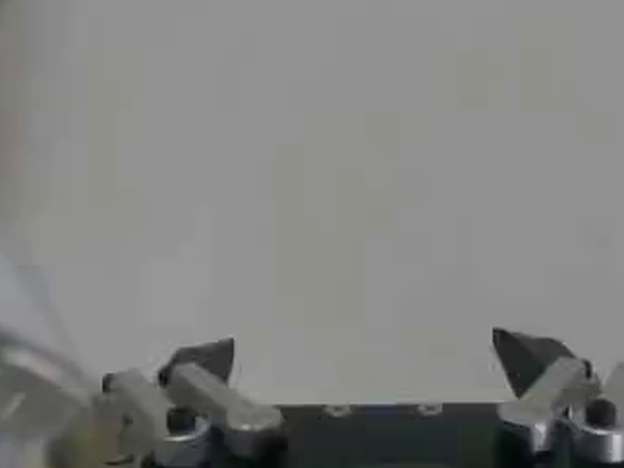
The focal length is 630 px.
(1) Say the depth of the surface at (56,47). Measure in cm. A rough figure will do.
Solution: 91
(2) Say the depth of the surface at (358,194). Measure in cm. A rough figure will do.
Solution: 59
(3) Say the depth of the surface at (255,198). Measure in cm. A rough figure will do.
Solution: 66
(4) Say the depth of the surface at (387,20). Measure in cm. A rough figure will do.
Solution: 59
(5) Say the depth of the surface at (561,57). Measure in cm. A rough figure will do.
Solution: 48
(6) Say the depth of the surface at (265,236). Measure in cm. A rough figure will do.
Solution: 64
